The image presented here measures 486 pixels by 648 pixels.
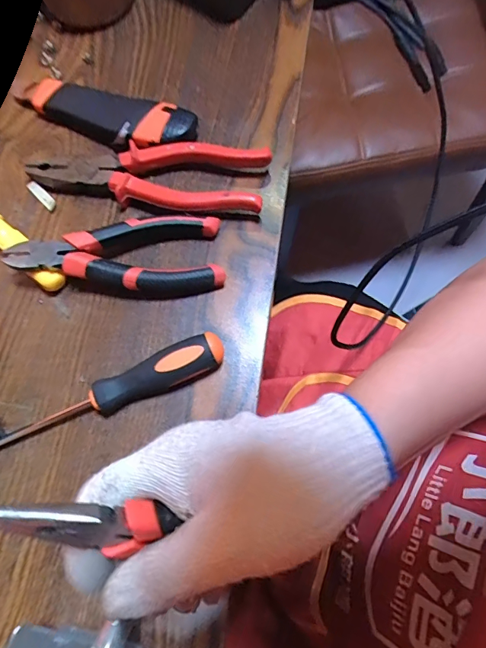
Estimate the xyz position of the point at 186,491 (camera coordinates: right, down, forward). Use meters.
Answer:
(-0.026, 0.077, 0.200)

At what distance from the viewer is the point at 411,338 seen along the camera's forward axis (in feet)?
0.85

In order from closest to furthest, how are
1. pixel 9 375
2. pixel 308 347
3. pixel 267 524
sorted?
pixel 267 524
pixel 9 375
pixel 308 347

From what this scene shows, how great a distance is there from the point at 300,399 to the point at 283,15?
404 mm

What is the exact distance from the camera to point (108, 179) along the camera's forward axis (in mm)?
344

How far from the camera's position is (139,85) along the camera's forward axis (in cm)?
39.3

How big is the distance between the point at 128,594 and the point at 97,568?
24mm

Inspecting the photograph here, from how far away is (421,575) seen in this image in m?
0.31

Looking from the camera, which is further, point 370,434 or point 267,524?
point 370,434

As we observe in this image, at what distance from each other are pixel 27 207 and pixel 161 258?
123 millimetres

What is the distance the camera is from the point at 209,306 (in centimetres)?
33.3

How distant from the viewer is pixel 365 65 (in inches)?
31.27

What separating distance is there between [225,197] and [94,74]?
0.19 m

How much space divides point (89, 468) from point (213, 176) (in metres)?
0.24

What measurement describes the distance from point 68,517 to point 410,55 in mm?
482

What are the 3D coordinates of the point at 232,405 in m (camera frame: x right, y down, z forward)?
(-0.007, 0.058, 0.310)

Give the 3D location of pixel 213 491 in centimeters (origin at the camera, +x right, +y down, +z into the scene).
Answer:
(-1.3, 7.3, 19.1)

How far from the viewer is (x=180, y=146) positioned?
34.8cm

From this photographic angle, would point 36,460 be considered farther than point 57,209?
No

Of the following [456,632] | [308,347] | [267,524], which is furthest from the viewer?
[308,347]

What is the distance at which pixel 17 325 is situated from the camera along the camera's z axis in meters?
0.33

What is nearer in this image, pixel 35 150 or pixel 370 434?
pixel 370 434

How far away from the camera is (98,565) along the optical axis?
0.682ft
